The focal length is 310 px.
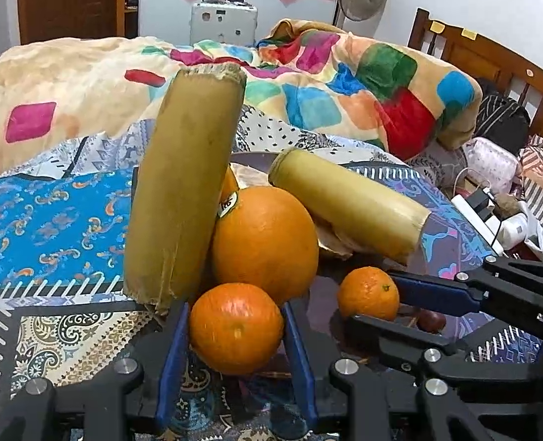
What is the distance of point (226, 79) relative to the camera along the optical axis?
118 mm

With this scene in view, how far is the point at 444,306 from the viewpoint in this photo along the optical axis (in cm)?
13.8

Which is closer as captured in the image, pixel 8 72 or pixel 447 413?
pixel 447 413

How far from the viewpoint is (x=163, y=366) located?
77mm

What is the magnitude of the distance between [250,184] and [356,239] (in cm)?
8.4

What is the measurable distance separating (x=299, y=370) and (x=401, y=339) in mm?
58

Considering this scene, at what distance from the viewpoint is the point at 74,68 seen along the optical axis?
0.506 meters

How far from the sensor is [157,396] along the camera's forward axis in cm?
6.6

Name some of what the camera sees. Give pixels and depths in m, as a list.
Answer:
- small dark red fruit [430,321]: 0.169 m
- colourful quilt [337,75]: 0.733 m
- blue patterned cloth [39,229]: 0.180 m

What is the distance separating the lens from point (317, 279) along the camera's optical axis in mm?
187

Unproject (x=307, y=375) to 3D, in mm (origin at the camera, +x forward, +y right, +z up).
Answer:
(77, 11, -43)

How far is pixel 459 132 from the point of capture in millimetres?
671

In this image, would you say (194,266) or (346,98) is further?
(346,98)

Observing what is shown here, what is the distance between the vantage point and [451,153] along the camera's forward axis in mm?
709

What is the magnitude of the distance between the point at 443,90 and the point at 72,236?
2.286ft

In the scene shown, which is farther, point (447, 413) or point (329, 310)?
point (329, 310)

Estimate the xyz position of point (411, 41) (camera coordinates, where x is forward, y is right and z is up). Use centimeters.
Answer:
(137.9, 81.7, 100.7)

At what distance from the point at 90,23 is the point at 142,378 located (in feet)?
8.758
